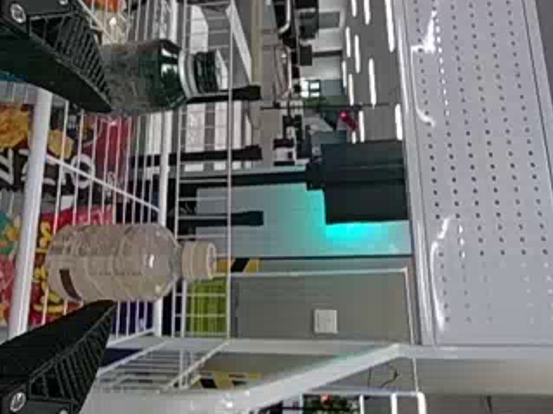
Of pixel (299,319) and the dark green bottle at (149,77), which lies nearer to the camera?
The dark green bottle at (149,77).
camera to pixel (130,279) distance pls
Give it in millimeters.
About 276 millimeters.
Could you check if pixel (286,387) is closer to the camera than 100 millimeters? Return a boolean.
False
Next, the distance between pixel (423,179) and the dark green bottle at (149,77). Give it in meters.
About 0.362 meters.
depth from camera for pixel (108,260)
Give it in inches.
About 10.9 inches.
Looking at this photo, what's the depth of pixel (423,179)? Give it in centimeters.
About 50.1 centimeters.
